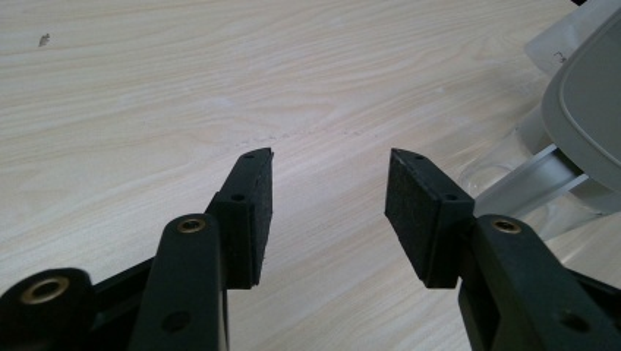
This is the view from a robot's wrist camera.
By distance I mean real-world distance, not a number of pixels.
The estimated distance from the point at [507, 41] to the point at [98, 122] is 45.0 cm.
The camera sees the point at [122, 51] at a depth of 25.7 cm.
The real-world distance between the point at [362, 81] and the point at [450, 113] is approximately 8.9 cm.
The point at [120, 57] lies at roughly 25.4 cm from the camera.
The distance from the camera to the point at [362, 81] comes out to 29.8 cm.
